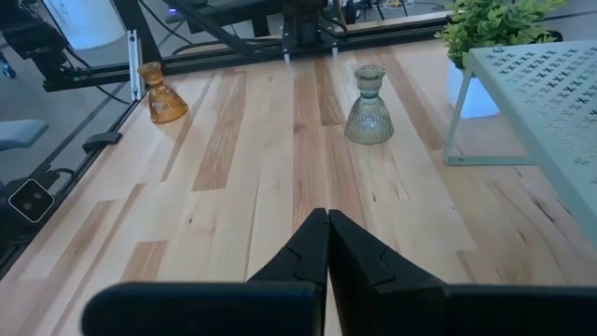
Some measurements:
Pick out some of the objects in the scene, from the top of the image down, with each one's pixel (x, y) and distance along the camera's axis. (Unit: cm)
1. green potted plant: [475, 23]; 36.1 cm
2. green metal rack: [547, 92]; 21.7 cm
3. amber glass vase: [166, 105]; 53.5 cm
4. amber glass vase: [368, 121]; 41.0 cm

